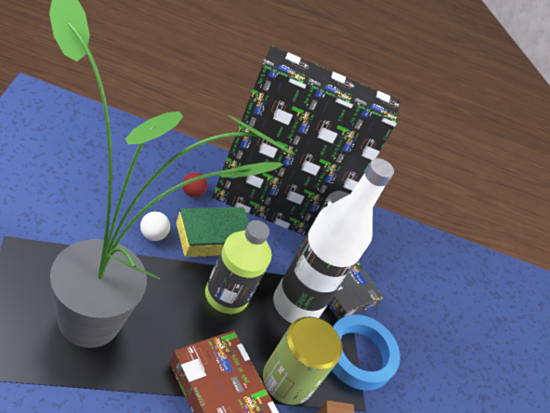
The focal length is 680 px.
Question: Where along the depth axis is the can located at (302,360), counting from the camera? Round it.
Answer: 83 cm

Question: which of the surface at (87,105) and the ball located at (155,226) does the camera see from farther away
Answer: The surface at (87,105)

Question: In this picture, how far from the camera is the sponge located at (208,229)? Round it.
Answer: 101 cm

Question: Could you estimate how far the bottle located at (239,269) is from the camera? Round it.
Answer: 89 cm

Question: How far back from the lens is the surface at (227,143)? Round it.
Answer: 242 cm

